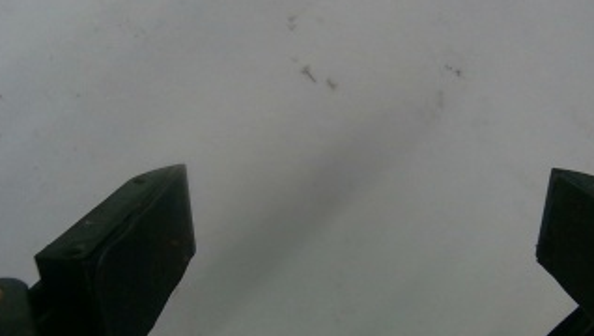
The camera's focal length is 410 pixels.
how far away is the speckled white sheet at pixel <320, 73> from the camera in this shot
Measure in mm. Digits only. 181
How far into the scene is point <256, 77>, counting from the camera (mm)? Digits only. 179
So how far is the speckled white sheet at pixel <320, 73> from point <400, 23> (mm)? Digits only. 44
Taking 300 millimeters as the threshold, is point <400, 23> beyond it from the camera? no
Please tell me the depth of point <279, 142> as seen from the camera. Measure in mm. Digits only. 184
